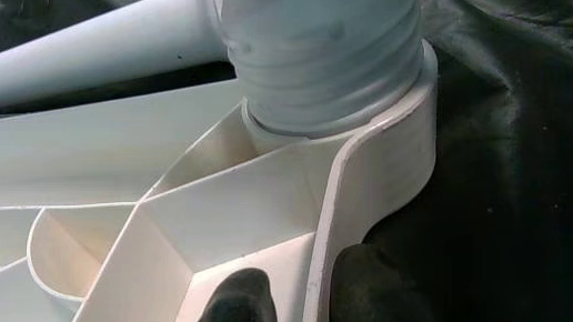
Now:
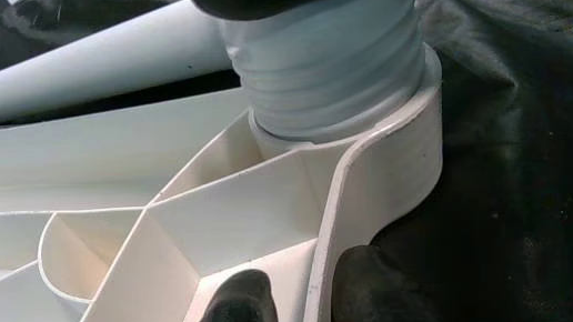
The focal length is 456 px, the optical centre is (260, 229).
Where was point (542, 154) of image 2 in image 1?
[536, 149]
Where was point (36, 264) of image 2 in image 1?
[25, 262]
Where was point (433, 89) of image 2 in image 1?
[430, 84]
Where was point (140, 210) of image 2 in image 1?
[132, 205]
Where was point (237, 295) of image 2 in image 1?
[235, 294]
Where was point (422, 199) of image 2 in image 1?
[417, 193]
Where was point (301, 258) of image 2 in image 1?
[298, 252]
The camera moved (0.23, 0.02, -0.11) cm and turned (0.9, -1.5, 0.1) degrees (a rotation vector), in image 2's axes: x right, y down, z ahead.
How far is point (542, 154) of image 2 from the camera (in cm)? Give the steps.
Same point in image 1: (536, 149)
Lens distortion: small
With the camera's turn undone = (536, 149) rotated by (-0.9, 1.5, -0.1) degrees = (552, 155)
Shift in x = 552 - 542 = 10 px
Pixels from centre = 552 - 260 = 292 px
Depth = (focal length * move right - pixels from centre * move ahead) / shift = (456 * 0.23 - 292 * (-0.11)) / 10 = (104.88 - (-32.12)) / 10 = 137 / 10 = 13.7 cm
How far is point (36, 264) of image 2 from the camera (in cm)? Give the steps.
Same point in image 1: (25, 262)
Lens distortion: small
With the camera's turn undone = (25, 262) rotated by (-0.9, 1.5, -0.1) degrees = (40, 269)
Shift in y = 269 - 264 = 5 px, too small to triangulate
Depth ≈ 15.8 cm
